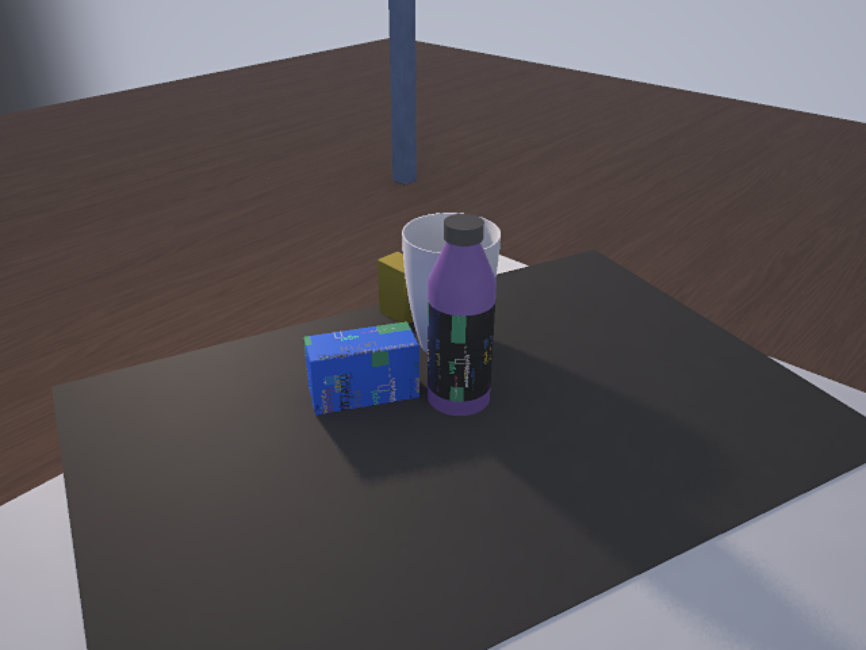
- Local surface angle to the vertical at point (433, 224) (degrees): 1
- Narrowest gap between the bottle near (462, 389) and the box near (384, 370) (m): 0.007
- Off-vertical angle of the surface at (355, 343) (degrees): 90
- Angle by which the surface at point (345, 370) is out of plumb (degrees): 0
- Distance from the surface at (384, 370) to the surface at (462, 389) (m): 0.066
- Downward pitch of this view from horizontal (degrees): 32
